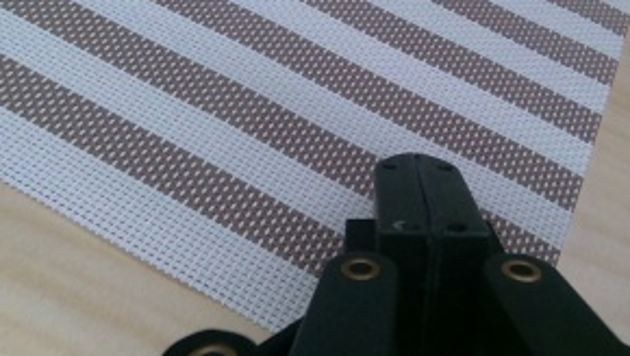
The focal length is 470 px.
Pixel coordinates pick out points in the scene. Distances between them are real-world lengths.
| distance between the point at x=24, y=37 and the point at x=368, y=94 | 9.2 centimetres |
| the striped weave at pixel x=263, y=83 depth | 12.9 centimetres |
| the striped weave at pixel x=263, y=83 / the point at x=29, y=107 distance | 5.7 centimetres |
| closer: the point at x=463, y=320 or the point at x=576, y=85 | The point at x=463, y=320 |
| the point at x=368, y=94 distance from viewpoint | 12.9 centimetres |
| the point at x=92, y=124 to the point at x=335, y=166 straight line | 6.1 centimetres |
